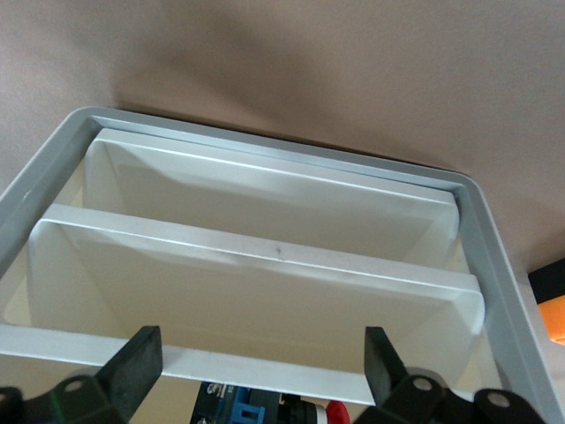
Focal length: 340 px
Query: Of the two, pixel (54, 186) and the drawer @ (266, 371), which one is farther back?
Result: It's pixel (54, 186).
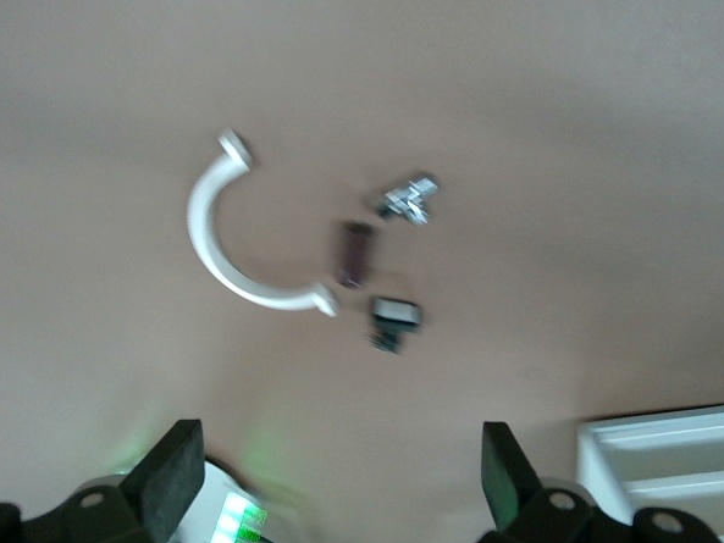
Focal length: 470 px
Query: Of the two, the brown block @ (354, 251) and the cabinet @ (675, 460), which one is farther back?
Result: It's the cabinet.
